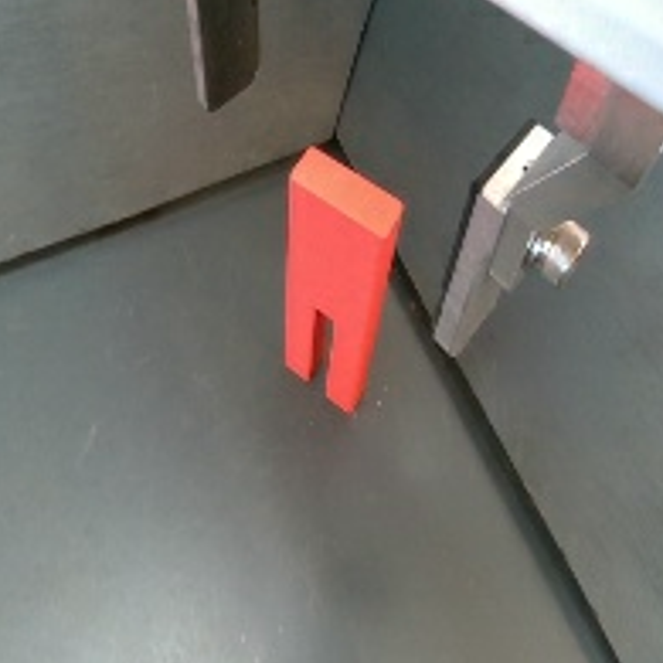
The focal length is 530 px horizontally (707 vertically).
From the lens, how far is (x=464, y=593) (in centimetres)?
23.7

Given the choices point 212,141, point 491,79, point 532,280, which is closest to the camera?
point 532,280

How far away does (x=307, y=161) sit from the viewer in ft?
0.639

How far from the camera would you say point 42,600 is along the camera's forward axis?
21.7cm

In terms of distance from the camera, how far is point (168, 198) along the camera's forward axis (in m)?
0.303

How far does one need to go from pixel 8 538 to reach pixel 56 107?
0.165 meters

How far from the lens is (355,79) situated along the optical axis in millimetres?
331

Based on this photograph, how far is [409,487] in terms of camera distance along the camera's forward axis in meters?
0.254

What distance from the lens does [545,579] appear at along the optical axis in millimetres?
243

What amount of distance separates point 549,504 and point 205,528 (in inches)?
5.92

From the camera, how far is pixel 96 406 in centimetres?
25.4

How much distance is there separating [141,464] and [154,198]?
0.118 metres

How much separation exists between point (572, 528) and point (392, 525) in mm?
75

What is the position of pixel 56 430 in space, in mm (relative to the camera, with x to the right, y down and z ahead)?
(-132, 35, 247)

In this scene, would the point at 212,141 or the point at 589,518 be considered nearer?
the point at 589,518

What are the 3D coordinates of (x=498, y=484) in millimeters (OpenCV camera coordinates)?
(78, 54, 259)

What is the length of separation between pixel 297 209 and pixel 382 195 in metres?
0.032

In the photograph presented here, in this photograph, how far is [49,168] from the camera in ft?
0.902

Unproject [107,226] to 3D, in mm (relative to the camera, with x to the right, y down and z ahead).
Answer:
(-131, -46, 301)

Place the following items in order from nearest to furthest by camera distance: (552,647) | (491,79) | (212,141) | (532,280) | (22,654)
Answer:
(22,654)
(552,647)
(532,280)
(491,79)
(212,141)

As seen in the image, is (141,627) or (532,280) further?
(532,280)

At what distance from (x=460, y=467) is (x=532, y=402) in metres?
0.040

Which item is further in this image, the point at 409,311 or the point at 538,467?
the point at 409,311
